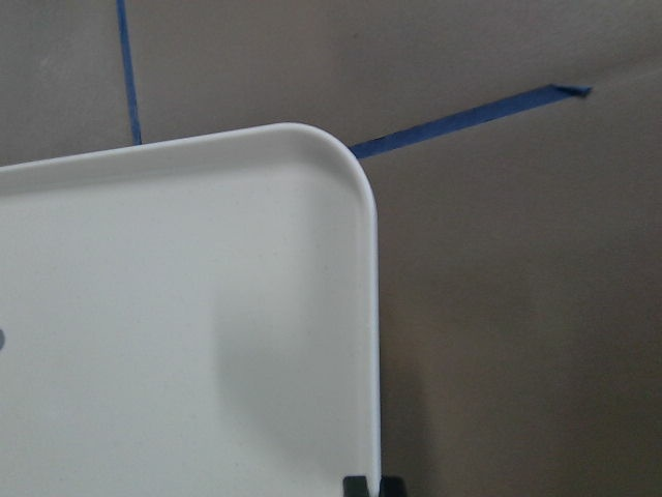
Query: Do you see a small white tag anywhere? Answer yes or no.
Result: No
Query: Locate the tray and estimate the distance from the camera (cm).
Result: (187, 311), 20.7 centimetres
Query: how far pixel (316, 352) from pixel (80, 138)
(in cm)
Result: 35.3
